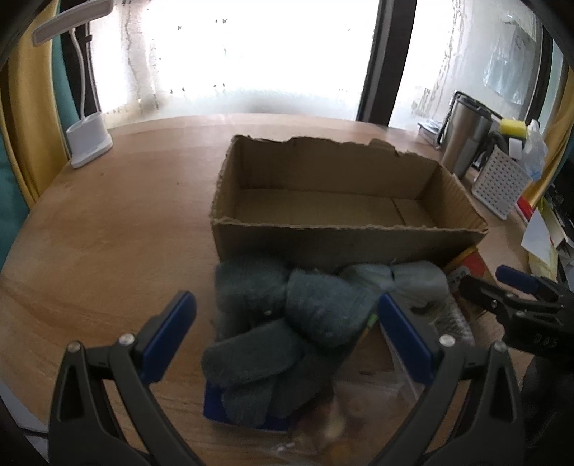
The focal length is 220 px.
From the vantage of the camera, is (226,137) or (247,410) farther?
(226,137)

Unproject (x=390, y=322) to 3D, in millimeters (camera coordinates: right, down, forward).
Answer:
(51, 44, 92)

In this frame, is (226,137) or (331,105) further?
(331,105)

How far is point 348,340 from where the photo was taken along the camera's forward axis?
104 millimetres

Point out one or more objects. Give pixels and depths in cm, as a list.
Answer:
- blue packet (215,405): 10.1 cm
- empty torn-edged cardboard box (334,237): 13.9 cm

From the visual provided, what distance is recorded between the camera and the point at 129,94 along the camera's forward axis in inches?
15.18

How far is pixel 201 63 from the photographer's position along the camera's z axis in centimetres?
37.5

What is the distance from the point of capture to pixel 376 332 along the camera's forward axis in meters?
0.158

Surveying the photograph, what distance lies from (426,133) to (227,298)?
23.75 inches

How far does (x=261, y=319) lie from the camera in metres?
0.114

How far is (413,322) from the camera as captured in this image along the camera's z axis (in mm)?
76

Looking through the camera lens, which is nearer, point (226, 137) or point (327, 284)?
point (327, 284)

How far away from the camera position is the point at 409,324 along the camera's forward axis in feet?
0.250

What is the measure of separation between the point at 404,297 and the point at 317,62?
52.7cm

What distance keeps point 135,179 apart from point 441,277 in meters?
0.385

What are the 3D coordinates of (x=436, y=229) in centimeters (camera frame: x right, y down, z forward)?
(11.6, -0.2, 14.0)

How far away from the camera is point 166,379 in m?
0.118

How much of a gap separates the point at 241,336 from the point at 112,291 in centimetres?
14.5
